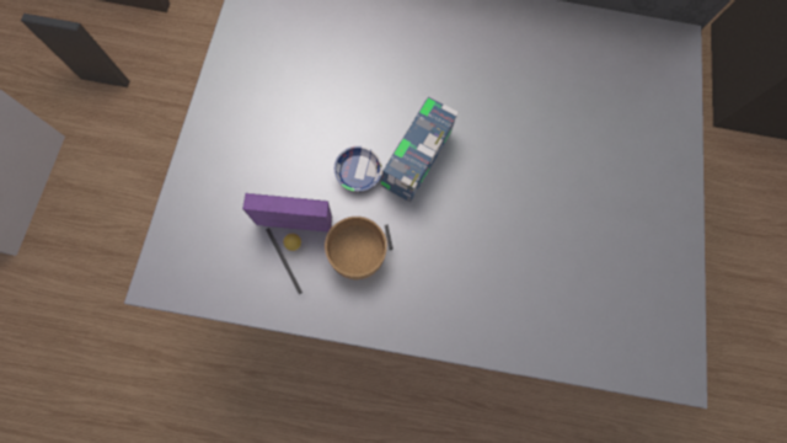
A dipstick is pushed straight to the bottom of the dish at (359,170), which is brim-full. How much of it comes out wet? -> ~2.4 centimeters.
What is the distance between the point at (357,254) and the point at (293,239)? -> ~15.4 centimeters.
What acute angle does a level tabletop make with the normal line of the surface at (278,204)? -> ~89 deg.
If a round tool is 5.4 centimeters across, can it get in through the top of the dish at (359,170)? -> Yes.
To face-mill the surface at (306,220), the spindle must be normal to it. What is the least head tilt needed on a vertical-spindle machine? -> ~89 deg.
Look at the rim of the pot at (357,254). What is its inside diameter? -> ~13.2 centimeters.
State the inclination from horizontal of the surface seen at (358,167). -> ~0 deg.
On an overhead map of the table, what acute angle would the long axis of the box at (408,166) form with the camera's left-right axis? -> ~61 deg.
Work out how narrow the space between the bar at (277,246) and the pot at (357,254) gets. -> ~8.7 centimeters.
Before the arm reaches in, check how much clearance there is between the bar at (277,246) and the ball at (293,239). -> ~1.3 centimeters.
